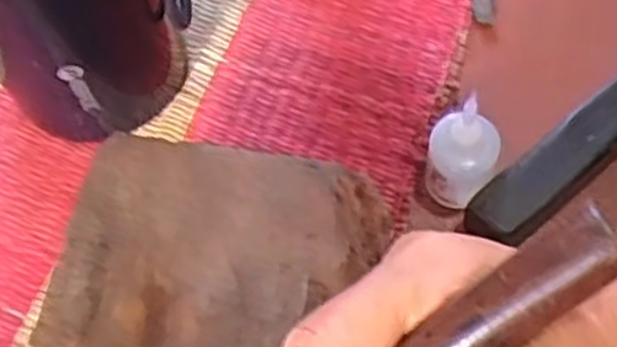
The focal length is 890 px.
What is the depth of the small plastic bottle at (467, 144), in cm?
45.3
